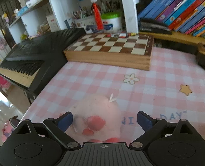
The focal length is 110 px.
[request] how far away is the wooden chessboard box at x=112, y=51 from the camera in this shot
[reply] 280 mm
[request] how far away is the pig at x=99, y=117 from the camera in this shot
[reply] 125 mm
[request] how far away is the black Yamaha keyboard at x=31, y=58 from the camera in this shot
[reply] 453 mm
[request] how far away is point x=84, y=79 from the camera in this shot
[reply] 295 mm
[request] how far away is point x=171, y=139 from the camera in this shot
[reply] 52 mm
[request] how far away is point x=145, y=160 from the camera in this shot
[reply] 41 mm
